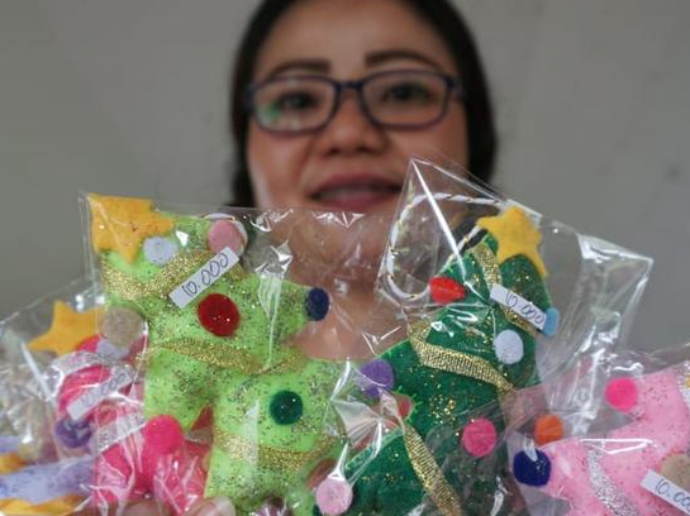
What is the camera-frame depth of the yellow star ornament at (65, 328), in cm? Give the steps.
Opposite edges: (36, 337), (98, 337)
Real span parallel to the image plane ≈ 2.3 cm
Apparent span = 98 − 36 = 62 px
Focal length ≈ 590 px
Depth = focal length × real span / apparent span = 590 × 2.3 / 62 = 21.9 cm
